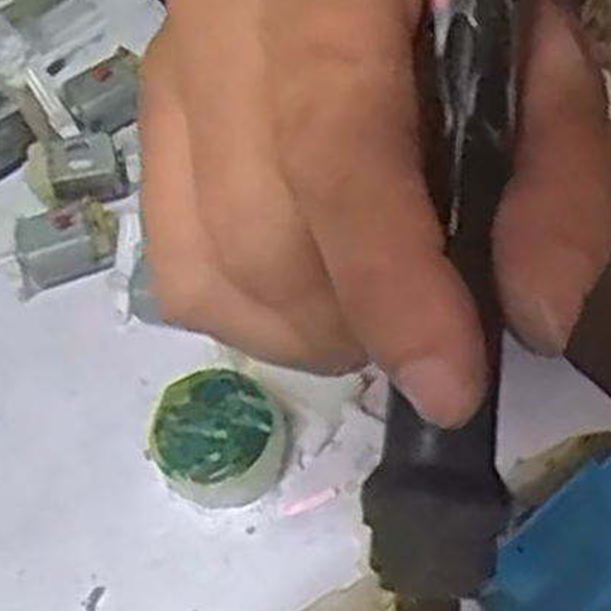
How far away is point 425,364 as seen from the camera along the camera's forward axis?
0.161m

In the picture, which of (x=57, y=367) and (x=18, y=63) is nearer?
(x=57, y=367)

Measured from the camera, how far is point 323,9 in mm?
169

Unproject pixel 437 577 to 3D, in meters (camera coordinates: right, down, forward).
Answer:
(0.020, 0.041, 0.170)

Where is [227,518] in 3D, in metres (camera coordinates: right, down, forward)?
(-0.020, 0.054, 0.293)

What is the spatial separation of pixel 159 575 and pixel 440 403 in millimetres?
146

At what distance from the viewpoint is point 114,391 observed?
12.59 inches

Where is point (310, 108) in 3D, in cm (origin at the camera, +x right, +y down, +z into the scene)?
(0.1, -2.8, 16.4)

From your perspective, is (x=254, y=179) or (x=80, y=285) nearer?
(x=254, y=179)

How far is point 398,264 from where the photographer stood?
0.525 feet

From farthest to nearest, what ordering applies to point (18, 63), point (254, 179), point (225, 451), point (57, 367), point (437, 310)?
point (18, 63)
point (57, 367)
point (225, 451)
point (254, 179)
point (437, 310)

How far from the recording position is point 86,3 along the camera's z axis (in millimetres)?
406

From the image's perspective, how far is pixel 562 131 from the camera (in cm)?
17.9

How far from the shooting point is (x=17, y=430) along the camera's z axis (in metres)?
0.316

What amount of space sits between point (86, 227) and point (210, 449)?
0.274 ft

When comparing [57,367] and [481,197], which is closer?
[481,197]

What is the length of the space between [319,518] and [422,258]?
0.143m

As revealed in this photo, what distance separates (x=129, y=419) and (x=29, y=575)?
0.157 feet

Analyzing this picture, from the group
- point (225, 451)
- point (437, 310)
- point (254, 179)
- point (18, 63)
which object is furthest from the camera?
point (18, 63)

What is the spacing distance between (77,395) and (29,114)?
0.095m

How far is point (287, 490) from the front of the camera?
0.970 feet

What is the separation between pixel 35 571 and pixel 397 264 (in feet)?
0.565

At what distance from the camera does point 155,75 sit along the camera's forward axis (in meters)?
0.206
